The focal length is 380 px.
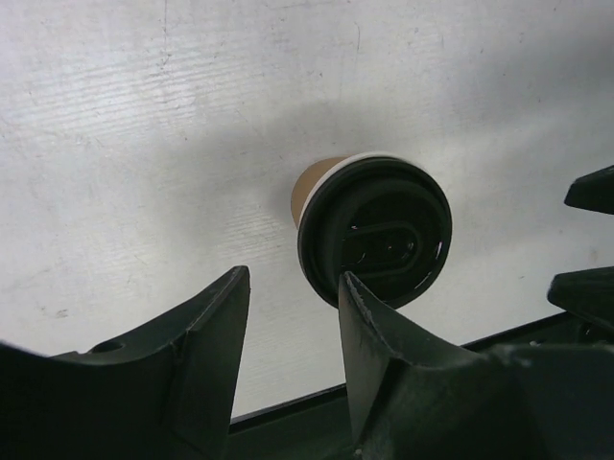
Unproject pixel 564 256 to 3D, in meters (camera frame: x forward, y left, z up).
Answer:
(0.376, -0.262, -0.022)

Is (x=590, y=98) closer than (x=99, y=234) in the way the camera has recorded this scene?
No

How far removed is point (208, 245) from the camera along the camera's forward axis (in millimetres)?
286

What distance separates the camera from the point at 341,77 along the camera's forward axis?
0.27 metres

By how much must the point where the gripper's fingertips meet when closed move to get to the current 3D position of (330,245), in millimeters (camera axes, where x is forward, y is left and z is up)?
(39, -18, 11)

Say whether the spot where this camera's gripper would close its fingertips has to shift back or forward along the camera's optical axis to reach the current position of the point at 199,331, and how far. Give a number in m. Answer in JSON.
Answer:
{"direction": "back", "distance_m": 0.065}

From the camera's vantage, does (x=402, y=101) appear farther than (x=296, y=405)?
No

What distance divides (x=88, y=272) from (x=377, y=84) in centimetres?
25.3

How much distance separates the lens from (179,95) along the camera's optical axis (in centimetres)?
25.2

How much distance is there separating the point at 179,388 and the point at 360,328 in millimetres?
42

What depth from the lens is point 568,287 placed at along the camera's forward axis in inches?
5.92

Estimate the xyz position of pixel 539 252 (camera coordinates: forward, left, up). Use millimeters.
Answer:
(367, -230, -18)

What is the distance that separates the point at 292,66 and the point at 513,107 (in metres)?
0.19

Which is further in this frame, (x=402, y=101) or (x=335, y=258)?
(x=402, y=101)

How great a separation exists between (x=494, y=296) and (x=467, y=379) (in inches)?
14.78

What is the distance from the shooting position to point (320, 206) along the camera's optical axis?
19.3 centimetres

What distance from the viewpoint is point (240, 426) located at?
13.51 inches

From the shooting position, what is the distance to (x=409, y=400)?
49mm

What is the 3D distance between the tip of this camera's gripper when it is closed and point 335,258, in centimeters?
4.4

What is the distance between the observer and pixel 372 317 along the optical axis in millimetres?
94

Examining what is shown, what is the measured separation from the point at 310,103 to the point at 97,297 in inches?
8.37

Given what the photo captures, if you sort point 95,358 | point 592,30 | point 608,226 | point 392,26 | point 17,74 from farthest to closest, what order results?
1. point 608,226
2. point 592,30
3. point 392,26
4. point 17,74
5. point 95,358

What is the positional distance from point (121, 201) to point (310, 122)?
14.6 centimetres

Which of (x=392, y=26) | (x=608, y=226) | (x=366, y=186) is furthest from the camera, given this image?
(x=608, y=226)

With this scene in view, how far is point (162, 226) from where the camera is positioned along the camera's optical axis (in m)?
0.27

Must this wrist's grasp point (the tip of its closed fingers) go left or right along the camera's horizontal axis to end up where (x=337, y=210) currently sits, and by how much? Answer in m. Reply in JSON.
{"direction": "right", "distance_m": 0.021}

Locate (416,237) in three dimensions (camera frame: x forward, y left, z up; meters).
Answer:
(0.198, -0.059, -0.002)
